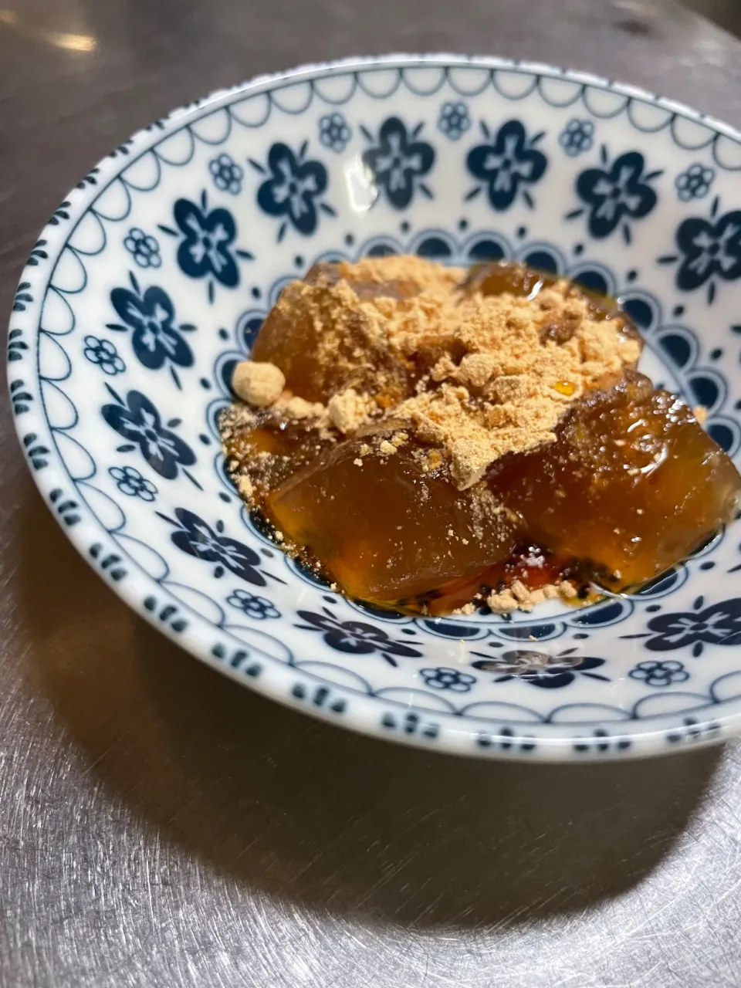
Measure the brown jelly cube at pixel [388, 521] for me, longest side. Write numbers in words. Four centimetres
the depth at the brown jelly cube at pixel [388, 521]? Write numbers in words. Fifteen centimetres
